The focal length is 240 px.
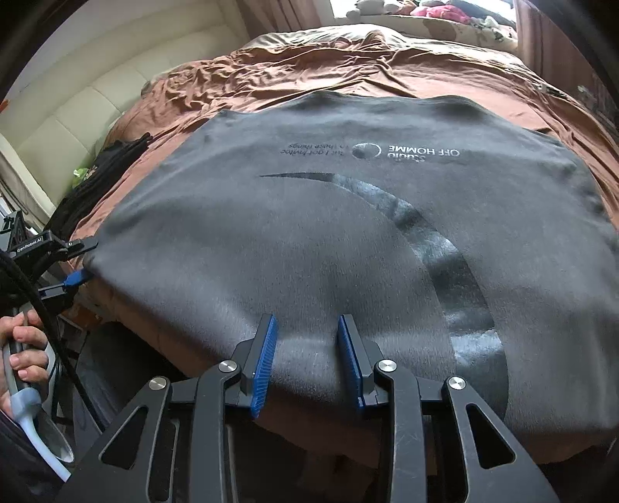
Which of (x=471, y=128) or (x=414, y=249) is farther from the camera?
(x=471, y=128)

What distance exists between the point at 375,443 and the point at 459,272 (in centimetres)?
8.2

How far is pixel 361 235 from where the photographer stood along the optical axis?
12.6 cm

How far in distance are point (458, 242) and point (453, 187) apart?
44 mm

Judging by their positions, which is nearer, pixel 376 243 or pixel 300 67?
pixel 376 243

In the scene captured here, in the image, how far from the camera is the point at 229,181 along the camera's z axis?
18.6 cm

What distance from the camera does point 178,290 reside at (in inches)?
4.89

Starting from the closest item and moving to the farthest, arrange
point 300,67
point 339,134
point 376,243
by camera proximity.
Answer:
point 376,243
point 339,134
point 300,67

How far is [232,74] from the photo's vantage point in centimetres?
54.0

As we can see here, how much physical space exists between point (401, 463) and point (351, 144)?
203 mm

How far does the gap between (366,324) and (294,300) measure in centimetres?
3.5

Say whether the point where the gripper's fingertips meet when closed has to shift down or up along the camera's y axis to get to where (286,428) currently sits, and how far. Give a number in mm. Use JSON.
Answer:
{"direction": "down", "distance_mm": 36}

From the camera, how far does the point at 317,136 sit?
0.205 m

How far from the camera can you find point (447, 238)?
0.111 meters

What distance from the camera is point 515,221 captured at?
10.2cm

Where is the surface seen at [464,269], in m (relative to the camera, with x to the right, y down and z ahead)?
(0.073, 0.004, 0.100)

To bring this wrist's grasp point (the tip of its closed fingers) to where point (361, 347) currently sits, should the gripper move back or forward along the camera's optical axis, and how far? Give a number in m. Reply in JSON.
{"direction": "back", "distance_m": 0.047}

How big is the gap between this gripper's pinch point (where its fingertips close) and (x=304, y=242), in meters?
0.046

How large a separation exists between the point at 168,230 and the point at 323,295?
5.16 inches

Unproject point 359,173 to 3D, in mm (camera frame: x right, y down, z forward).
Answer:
(34, -59, 159)

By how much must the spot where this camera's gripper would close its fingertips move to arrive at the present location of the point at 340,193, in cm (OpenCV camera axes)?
(1.9, -7.8, 2.1)

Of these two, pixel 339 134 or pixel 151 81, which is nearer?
pixel 339 134

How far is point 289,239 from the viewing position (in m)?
0.137

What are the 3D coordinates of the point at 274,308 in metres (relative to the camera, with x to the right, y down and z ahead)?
(-0.016, 0.022, 0.113)

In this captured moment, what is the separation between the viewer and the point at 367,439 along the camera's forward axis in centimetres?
7.5

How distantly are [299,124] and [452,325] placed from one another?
0.231 m

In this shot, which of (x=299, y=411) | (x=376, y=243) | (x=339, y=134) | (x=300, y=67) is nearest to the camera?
(x=299, y=411)
